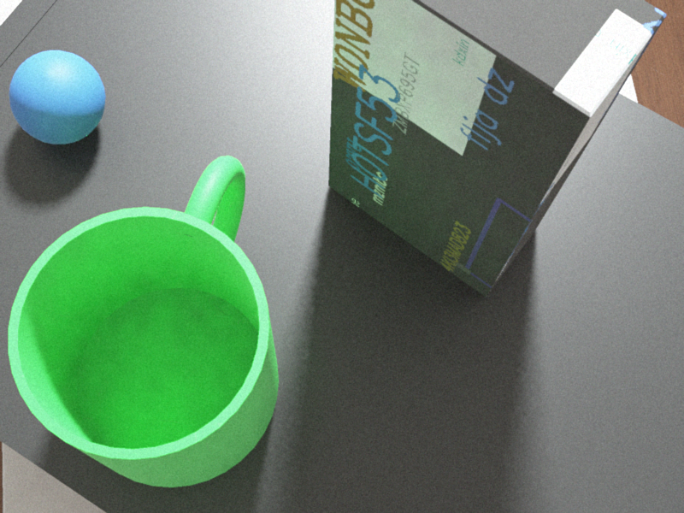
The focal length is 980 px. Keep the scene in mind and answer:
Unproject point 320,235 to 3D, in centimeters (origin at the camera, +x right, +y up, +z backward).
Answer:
(-0.9, 0.9, -41.3)

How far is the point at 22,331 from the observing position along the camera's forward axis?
31.4 centimetres

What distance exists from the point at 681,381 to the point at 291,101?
0.660 feet

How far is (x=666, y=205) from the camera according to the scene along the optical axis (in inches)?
16.59

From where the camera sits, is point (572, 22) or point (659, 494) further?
point (659, 494)

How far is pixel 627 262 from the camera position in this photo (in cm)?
41.3

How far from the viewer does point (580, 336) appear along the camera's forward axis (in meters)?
0.402

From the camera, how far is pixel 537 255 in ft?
1.354

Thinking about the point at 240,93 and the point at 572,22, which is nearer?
the point at 572,22

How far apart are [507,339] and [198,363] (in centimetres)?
12.5

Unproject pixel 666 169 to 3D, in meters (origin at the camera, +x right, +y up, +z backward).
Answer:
(0.141, 0.038, -0.427)

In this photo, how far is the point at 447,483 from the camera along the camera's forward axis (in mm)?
381

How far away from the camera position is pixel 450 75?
280mm

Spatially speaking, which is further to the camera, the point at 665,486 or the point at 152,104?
the point at 152,104

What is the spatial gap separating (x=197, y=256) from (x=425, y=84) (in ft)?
0.365

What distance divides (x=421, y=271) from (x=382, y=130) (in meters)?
0.088

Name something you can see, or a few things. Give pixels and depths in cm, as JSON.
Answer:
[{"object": "box", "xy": [473, 114], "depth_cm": 28.9}, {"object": "mug", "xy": [150, 338], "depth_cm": 39.3}, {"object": "ball", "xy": [56, 97], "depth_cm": 39.0}]

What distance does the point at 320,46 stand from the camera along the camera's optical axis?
44.2 centimetres
